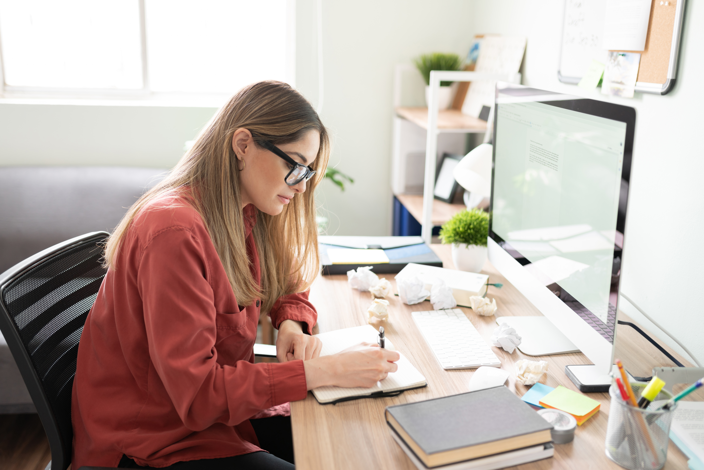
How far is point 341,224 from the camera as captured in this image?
275cm

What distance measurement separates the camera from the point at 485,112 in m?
2.11

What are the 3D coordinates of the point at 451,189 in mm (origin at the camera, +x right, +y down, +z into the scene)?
(415, -190, 2250)

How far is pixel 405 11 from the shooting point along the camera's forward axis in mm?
2484

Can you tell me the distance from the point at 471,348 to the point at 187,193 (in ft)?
1.99

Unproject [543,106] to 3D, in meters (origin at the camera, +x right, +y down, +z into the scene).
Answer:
(0.37, -0.24, 1.03)

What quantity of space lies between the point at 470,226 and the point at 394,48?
136 cm

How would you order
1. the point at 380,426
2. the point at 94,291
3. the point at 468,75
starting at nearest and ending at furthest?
the point at 380,426 < the point at 94,291 < the point at 468,75

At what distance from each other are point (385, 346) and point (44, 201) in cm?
185

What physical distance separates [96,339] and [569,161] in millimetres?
886

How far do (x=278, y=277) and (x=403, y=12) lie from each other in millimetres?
1717

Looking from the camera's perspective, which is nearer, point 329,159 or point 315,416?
point 315,416

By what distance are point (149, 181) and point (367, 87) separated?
1.07 metres

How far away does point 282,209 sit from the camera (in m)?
1.17

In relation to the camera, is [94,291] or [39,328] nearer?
[39,328]

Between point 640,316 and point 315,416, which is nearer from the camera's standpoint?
point 315,416

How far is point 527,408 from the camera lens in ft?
2.53

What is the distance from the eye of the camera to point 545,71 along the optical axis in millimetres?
1772

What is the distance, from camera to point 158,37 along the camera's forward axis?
259cm

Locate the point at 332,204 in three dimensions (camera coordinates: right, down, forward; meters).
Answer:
(-0.10, -0.16, 2.72)

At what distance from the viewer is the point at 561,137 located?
97cm

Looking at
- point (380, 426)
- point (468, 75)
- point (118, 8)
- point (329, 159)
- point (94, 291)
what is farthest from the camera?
point (118, 8)

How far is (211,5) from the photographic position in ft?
8.59
